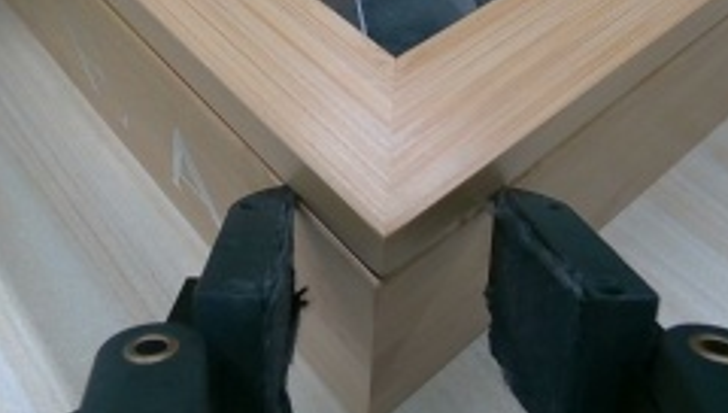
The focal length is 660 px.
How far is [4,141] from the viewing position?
206 mm

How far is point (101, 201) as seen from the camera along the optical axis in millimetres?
193

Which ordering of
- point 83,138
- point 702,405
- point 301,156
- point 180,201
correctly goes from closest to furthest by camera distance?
point 702,405
point 301,156
point 180,201
point 83,138

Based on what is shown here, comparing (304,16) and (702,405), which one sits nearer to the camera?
(702,405)

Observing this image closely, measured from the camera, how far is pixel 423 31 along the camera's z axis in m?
0.155

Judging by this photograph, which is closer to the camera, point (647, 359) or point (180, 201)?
point (647, 359)

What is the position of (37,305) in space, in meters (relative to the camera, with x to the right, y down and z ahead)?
(-0.088, 0.027, 0.174)

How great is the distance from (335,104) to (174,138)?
0.070 m

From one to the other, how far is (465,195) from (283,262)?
0.024 m

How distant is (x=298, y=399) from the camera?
0.529 feet

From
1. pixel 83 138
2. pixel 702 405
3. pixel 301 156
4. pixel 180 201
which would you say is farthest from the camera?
pixel 83 138

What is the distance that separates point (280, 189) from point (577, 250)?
0.126ft

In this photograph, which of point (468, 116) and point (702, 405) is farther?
point (468, 116)

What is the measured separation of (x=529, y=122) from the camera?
0.094 meters

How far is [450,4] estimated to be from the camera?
6.27 inches

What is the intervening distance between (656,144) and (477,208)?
0.096 m

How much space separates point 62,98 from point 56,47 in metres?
0.017

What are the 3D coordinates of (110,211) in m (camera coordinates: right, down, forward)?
(-0.075, 0.001, 0.192)

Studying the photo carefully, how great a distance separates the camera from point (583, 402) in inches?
2.93

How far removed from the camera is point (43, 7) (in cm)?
18.8

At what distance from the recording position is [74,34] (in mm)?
176

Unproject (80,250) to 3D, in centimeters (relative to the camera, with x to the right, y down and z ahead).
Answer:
(-8.1, 1.2, 18.4)
